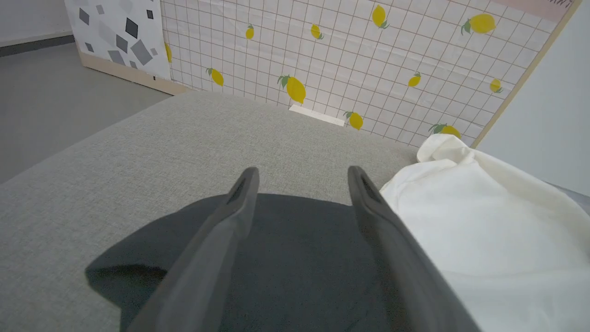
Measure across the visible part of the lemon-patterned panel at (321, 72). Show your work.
True size ≈ 121.0 cm
Edges: (171, 72), (525, 72)
Apparent size = 525 - 171 = 354 px
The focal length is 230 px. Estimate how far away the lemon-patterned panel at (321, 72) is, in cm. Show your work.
Distance from the camera = focal length × true size / apparent size = 230 × 121.0 / 354 = 78.6 cm
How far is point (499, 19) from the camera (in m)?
0.563
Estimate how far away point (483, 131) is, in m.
0.718
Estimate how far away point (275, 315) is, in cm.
13.5
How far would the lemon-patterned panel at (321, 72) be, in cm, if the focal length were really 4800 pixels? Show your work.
Distance from the camera = focal length × true size / apparent size = 4800 × 121.0 / 354 = 1640.7 cm
